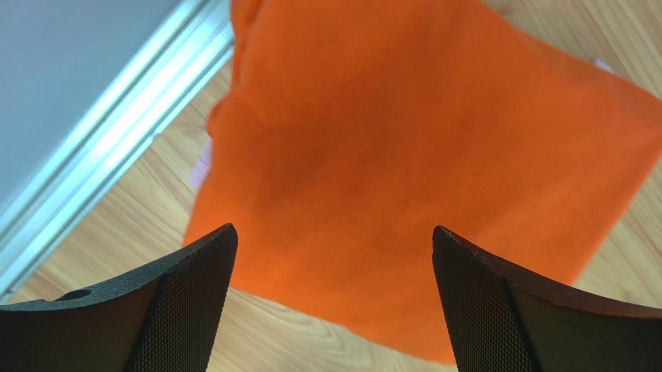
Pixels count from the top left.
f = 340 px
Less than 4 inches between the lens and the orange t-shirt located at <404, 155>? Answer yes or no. no
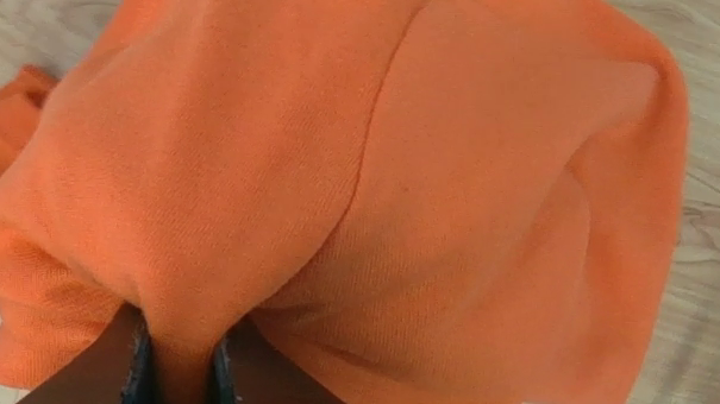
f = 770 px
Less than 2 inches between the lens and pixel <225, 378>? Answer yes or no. no
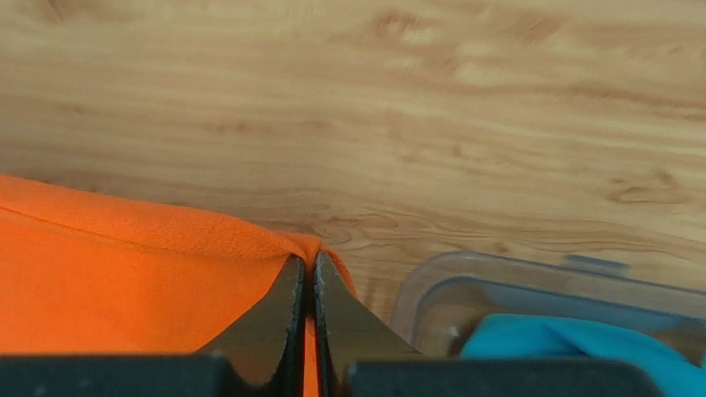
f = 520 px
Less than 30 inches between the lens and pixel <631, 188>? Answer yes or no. yes
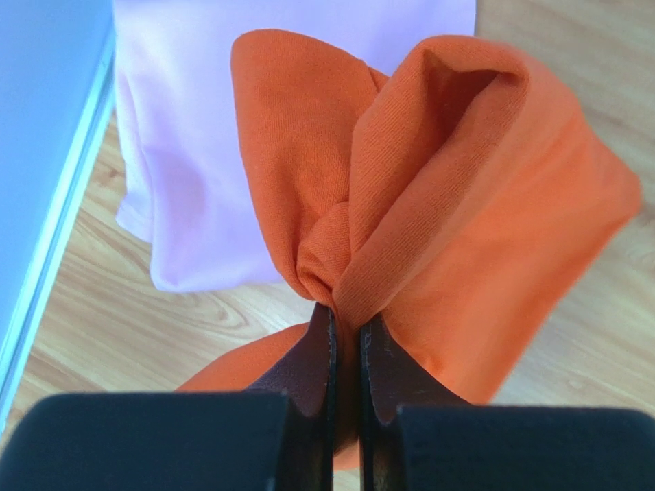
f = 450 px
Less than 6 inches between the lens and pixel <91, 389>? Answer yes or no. no
